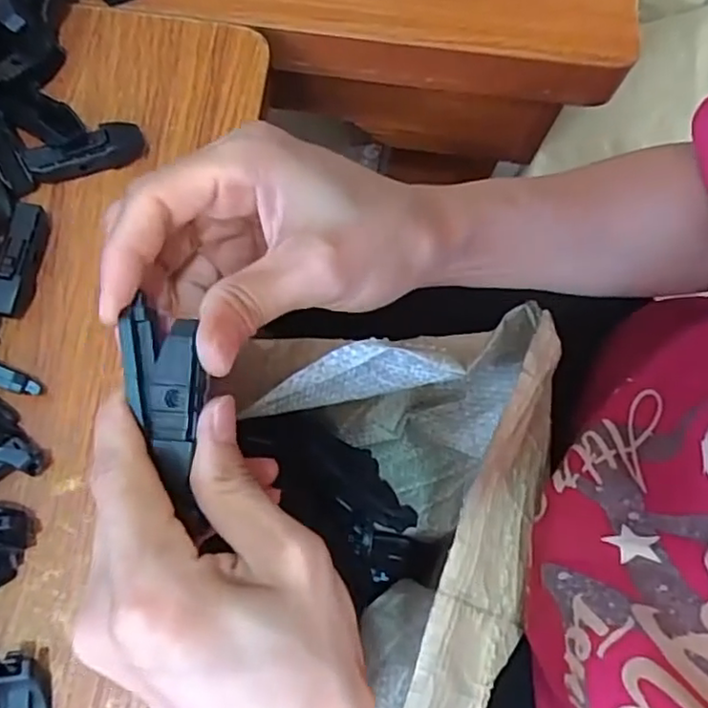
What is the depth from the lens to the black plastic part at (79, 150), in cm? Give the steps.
Edge pixels: (30, 172), (144, 135)
True span across the view ≈ 5.8 cm
Span in pixels = √((144 − 30)² + (172 − 135)²) = 120 px
Focal length ≈ 640 px
Depth = focal length × true span ÷ span in pixels = 640 × 5.8 ÷ 120 = 30.9 cm
